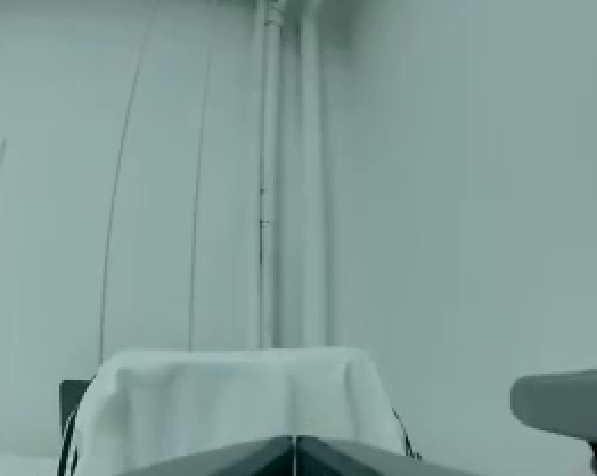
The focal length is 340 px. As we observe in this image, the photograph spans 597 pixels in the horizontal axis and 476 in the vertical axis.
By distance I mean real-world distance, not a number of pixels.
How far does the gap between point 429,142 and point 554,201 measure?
0.50 meters

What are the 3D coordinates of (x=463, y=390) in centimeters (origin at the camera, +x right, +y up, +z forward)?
(46.2, -41.9, 84.6)

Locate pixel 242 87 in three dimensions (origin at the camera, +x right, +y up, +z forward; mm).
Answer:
(-238, 650, 1422)

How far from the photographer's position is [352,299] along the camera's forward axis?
133.3cm

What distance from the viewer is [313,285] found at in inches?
47.72

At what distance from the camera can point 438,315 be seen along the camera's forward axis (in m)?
0.98

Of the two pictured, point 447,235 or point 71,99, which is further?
point 71,99

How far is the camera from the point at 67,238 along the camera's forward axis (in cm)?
105.8

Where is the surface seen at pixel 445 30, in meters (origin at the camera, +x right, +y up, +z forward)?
(0.485, 0.700, 1.021)

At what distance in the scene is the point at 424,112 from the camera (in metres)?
1.12

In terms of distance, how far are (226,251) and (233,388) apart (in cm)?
96.6

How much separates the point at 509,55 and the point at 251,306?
3.486 feet

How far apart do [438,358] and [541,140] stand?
0.67 meters

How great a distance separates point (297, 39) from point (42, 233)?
1422mm

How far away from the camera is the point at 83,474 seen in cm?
22.8

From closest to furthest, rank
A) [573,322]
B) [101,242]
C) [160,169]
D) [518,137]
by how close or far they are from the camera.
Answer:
[573,322] < [518,137] < [101,242] < [160,169]

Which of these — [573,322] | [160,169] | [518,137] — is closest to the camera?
[573,322]

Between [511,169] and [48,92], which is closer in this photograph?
[511,169]

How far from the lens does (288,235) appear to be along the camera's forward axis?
1319mm

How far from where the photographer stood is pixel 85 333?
3.282 ft

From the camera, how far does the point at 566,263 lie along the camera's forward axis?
0.63 m

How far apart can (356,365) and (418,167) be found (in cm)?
95.4

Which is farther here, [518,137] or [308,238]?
[308,238]
